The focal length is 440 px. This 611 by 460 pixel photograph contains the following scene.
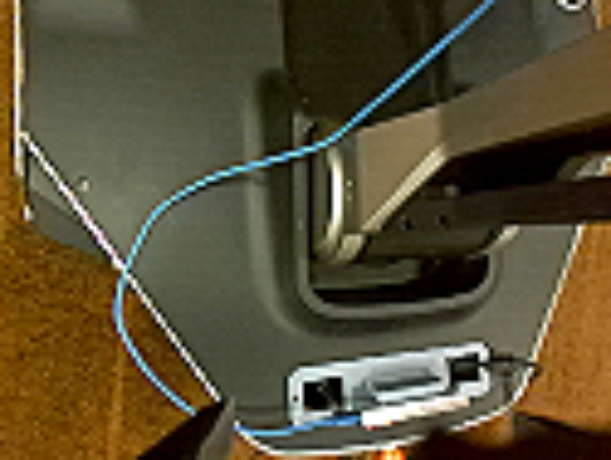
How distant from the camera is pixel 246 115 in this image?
0.414m

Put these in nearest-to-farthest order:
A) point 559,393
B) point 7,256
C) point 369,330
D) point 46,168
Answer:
1. point 46,168
2. point 369,330
3. point 7,256
4. point 559,393

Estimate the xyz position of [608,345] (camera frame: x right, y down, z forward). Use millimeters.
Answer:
(676, 257, 1008)

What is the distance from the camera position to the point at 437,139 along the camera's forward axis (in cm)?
26.5

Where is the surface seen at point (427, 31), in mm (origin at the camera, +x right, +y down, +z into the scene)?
(135, -220, 496)

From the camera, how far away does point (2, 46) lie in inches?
23.58

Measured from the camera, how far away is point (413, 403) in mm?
433

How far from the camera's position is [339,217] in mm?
342

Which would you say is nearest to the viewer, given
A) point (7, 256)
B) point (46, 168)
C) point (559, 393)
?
point (46, 168)

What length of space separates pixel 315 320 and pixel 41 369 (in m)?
0.463

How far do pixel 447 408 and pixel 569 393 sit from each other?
0.697 meters

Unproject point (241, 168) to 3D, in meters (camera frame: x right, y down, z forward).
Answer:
(-0.055, -0.053, 0.381)

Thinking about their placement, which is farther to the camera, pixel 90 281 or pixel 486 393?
pixel 90 281

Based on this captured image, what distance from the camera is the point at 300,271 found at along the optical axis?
38.9 centimetres

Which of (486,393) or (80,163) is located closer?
(80,163)

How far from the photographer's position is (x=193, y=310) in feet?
1.289

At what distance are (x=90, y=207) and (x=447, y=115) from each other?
29.6cm

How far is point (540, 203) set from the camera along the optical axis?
21.6cm

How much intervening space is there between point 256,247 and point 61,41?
243 millimetres

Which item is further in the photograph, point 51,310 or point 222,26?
point 51,310

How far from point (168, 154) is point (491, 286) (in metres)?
0.342

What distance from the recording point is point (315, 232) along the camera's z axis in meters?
0.365

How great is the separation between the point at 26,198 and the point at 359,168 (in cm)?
27.7
